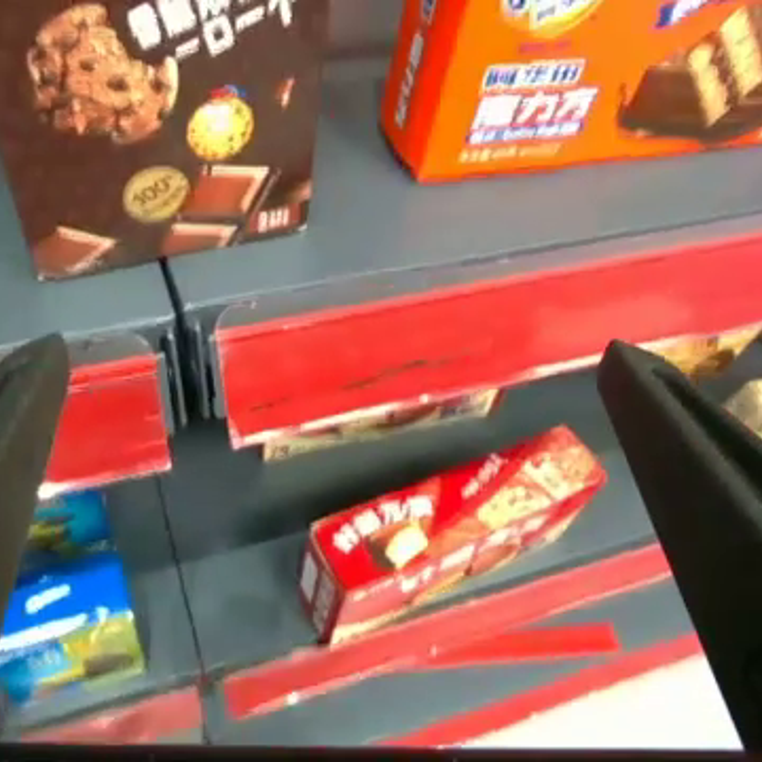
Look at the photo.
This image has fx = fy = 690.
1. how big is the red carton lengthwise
20.0 cm
